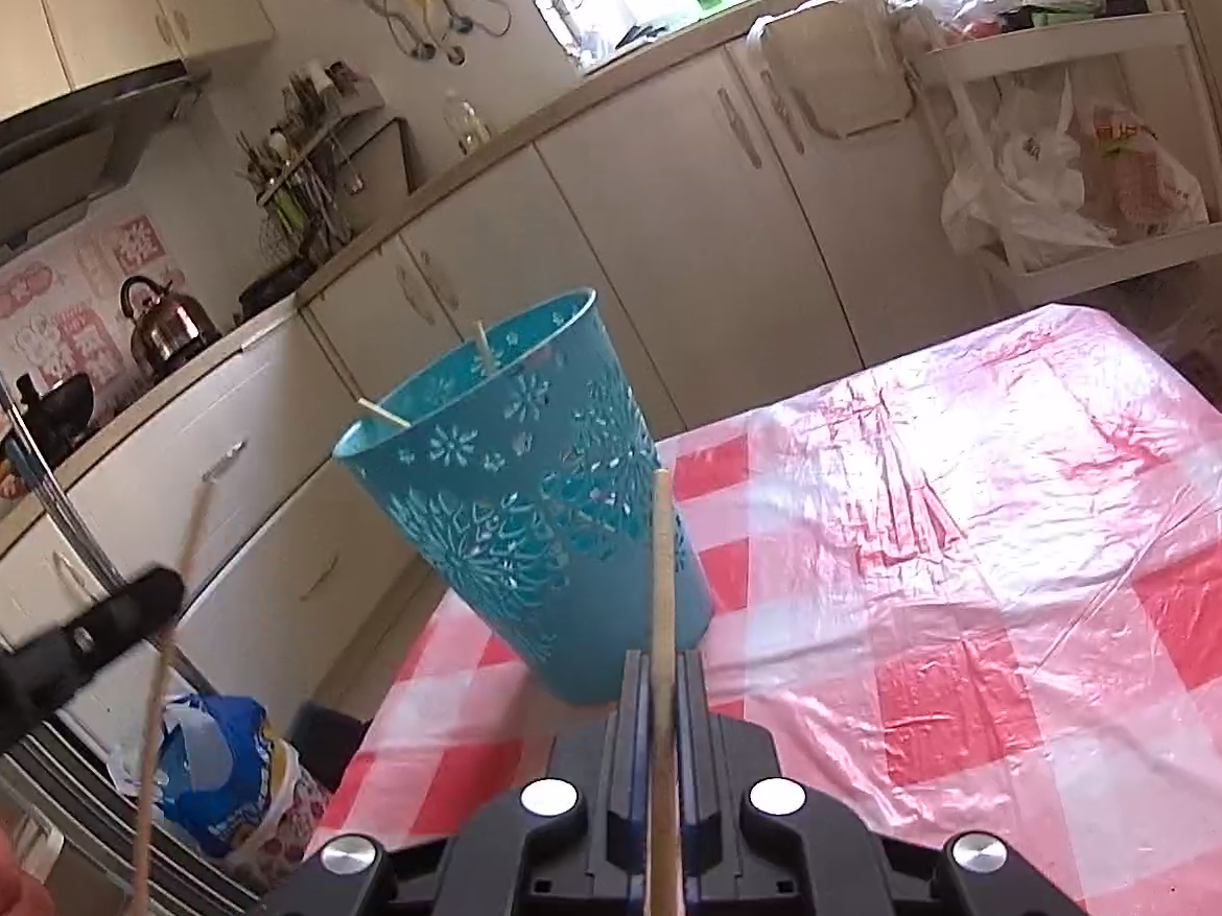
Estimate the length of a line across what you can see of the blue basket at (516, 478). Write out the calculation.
True size ≈ 10.6 cm
Opposite edges: (453, 588), (644, 419)
Size in the image = √((644 - 453)² + (588 - 419)²) = 255 px
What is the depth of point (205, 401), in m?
1.075
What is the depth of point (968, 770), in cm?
18.3
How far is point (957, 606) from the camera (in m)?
0.240
